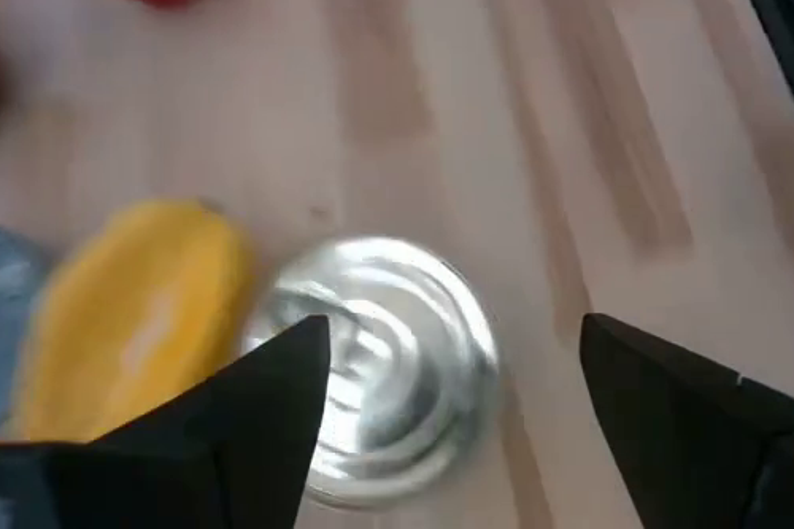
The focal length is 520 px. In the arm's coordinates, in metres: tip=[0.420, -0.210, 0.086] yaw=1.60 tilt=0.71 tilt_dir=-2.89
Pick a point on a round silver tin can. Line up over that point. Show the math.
Round silver tin can: at (381, 361)
Where the gripper would land: (481, 367)
Gap right in the picture ≈ -0.029 m
Gap up in the picture ≈ 0.002 m
Picture right, in the arm's axes = (cos(yaw), sin(yaw)) = (cos(1.60), sin(1.60)) = (-0.029, 1.000)
Picture up, in the arm's axes = (-sin(yaw), cos(yaw)) = (-1.000, -0.029)
Move = gap right × picture right + gap up × picture up = -0.029 × (-0.029, 1.000) + 0.002 × (-1.000, -0.029) = (-0.001, -0.029) m
Target = tip + move = (0.420, -0.210) + (-0.001, -0.029) = (0.419, -0.239) m
Distance to move = √((-0.001)² + (-0.029)²) = 0.029 m
Lined up before the move (within 0.02 m)? 0.029 ≥ 0.02, so no
